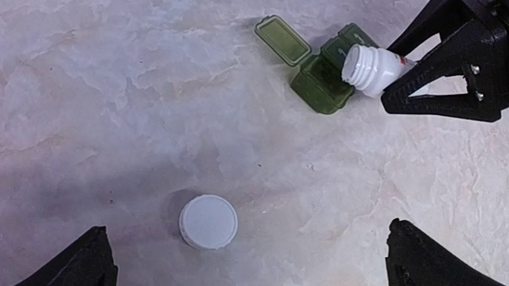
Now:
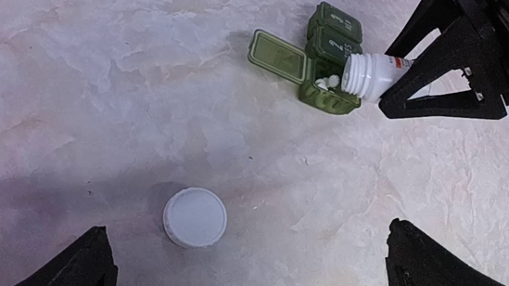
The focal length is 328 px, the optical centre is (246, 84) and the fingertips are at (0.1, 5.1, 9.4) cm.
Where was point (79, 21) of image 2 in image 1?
[95, 42]
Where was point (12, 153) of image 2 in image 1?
[38, 168]
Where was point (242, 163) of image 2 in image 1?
[251, 171]
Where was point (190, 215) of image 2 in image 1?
[204, 219]
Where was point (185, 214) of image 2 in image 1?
[199, 218]
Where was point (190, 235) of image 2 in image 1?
[204, 238]
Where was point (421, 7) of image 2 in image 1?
[427, 10]
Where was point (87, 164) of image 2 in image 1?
[108, 176]
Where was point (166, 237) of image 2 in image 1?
[182, 240]
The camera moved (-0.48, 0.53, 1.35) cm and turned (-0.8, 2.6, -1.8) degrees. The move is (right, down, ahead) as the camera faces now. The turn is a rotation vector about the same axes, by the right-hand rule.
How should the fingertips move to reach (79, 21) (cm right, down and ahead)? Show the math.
Match in image 1: (95, 42)
Lens distortion: too large to triangulate
Depth by eye ~ 18.6 cm
Right of the camera ~ -10.5 cm
Down from the camera ~ -3.9 cm
From the fingertips = (right, down, depth) - fingertips = (-10.5, -3.9, 18.6) - (0.1, 5.1, 9.4) = (-10.6, -9.0, 9.2) cm
Between the fingers? no
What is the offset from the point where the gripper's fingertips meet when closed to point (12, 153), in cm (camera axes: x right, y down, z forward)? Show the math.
Match in image 1: (38, 168)
Lens distortion: too large to triangulate
Depth by eye ~ 13.3 cm
Right of the camera ~ -11.7 cm
Down from the camera ~ 3.5 cm
From the fingertips = (right, down, depth) - fingertips = (-11.7, 3.5, 13.3) - (0.1, 5.1, 9.4) = (-11.8, -1.6, 3.9) cm
Between the fingers? no
